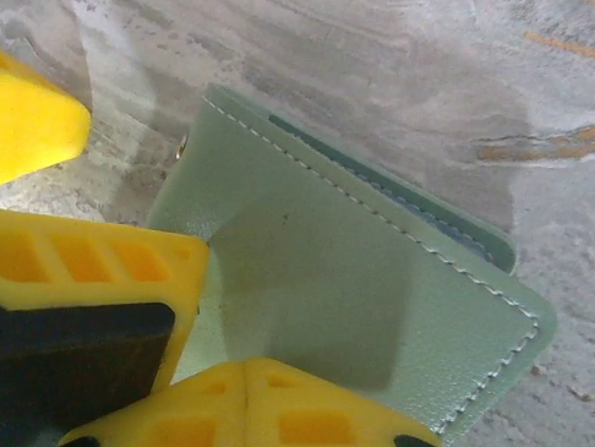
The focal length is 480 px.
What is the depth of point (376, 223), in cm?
8.4
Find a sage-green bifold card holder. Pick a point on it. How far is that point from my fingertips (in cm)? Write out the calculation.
Where the fingertips would meet: pixel (245, 384), depth ≈ 9.3 cm
Sage-green bifold card holder: pixel (349, 276), depth ≈ 8.6 cm
Forward = object depth - fingertip depth = 8.6 - 9.3 = -0.7 cm
Right of the fingertips ≈ 1.9 cm
Down from the fingertips ≈ -2.2 cm
Straight-line distance = √(forward² + right² + down²) = √((-0.7)² + 1.9² + (-2.2)²) = 3.0 cm
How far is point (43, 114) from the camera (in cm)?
12.7
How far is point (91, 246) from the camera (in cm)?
7.4
